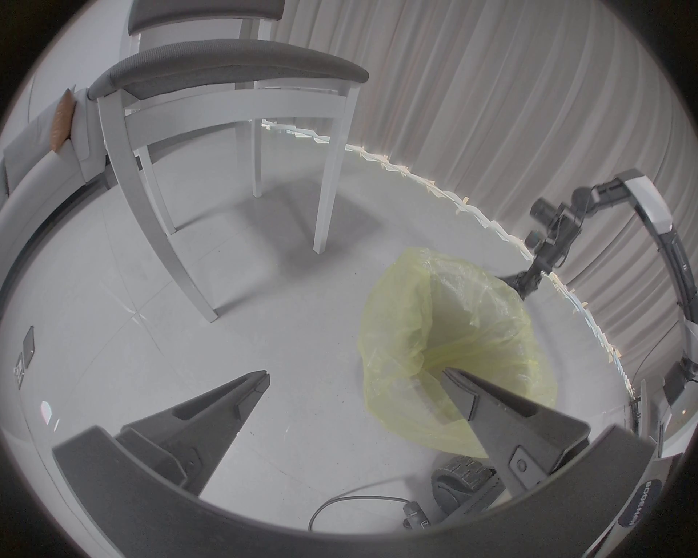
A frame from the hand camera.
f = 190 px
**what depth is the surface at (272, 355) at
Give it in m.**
I'd say 0.353 m.

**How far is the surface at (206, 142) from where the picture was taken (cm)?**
It's 94.4 cm away.

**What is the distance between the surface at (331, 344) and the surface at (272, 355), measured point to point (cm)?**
Around 12.7 cm, point to point.

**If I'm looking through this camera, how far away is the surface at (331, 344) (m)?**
I'd estimate 0.399 m.

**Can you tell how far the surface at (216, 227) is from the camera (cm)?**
Its depth is about 51.2 cm.

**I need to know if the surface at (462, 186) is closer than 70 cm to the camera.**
Nope

